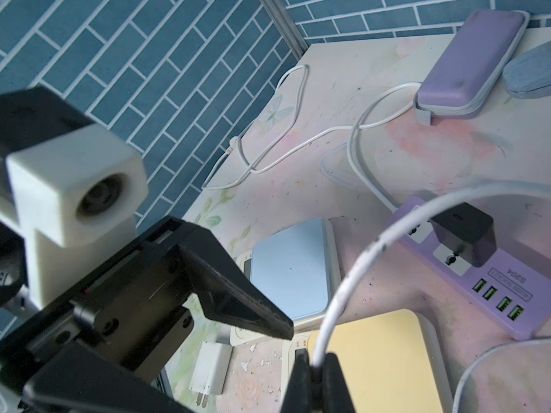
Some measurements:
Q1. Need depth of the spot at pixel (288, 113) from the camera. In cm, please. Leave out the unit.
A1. 63.4

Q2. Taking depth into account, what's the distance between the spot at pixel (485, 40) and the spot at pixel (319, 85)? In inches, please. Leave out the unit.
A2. 13.1

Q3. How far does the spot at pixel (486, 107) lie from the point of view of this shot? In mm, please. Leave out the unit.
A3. 329

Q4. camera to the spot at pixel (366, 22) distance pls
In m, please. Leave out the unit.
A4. 0.541

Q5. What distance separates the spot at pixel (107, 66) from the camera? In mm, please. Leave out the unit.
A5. 598

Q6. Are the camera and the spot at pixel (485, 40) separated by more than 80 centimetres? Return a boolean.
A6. false

